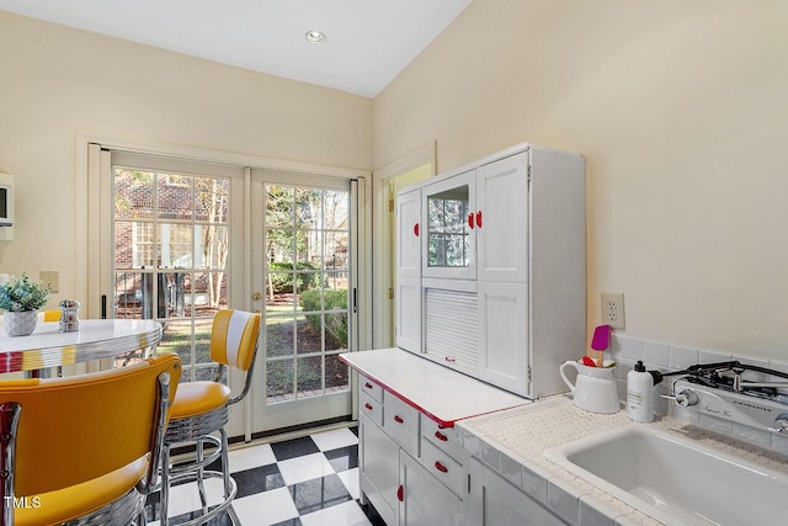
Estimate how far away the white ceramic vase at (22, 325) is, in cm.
160.8
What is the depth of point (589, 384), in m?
1.307
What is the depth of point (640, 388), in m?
1.212
